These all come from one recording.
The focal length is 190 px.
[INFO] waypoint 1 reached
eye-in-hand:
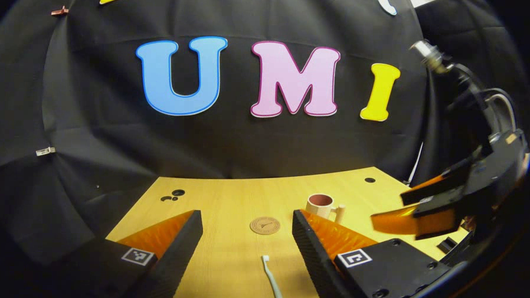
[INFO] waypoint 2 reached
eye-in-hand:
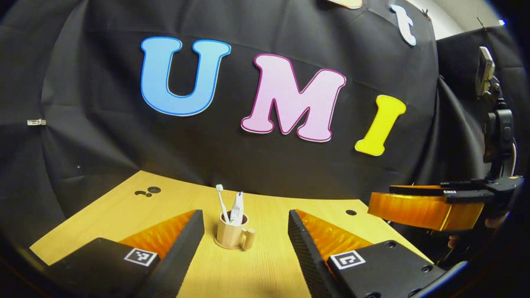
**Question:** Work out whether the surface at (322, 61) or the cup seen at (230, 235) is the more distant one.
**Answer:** The surface at (322, 61).

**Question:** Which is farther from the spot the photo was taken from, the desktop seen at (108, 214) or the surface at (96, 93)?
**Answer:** The surface at (96, 93).

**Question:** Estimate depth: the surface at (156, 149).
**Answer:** Approx. 67.7 centimetres.

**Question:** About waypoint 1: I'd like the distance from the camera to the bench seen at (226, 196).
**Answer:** Approx. 68.5 centimetres.

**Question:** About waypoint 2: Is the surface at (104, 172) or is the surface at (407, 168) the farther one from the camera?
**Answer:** The surface at (407, 168).

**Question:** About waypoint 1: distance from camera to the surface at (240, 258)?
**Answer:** Approx. 39.4 centimetres.

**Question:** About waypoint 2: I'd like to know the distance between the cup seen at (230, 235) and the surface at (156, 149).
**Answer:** Approx. 49.0 centimetres.

